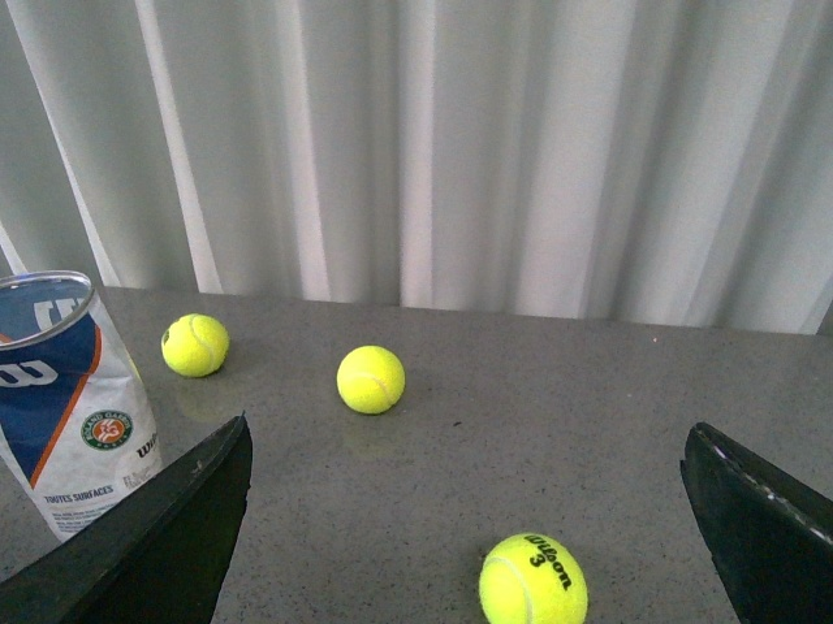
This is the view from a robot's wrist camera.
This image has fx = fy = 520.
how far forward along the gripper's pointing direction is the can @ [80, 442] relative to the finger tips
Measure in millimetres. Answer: The can @ [80, 442] is 151 millimetres ahead.
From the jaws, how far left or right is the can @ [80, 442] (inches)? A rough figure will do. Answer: Just about 8 inches to the left.
